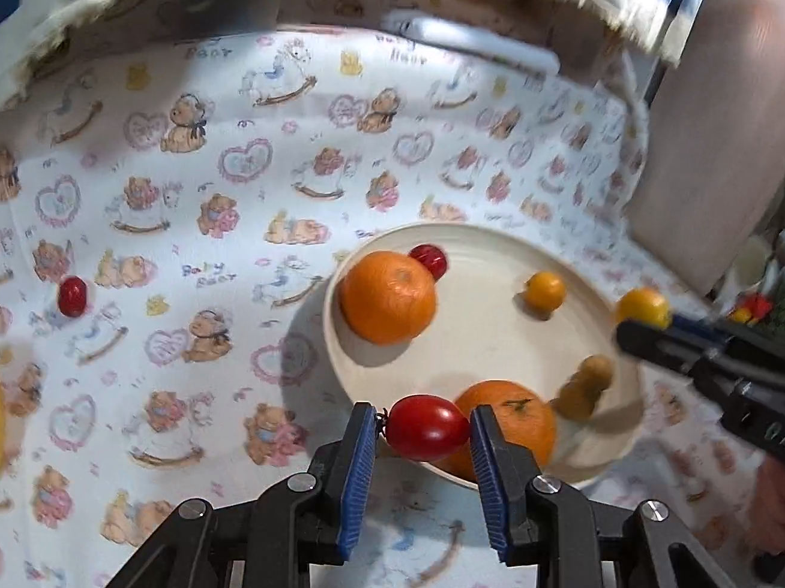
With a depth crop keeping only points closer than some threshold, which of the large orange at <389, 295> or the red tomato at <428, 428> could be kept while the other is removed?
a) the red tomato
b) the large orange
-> a
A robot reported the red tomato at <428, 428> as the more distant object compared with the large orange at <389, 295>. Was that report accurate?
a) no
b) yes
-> a
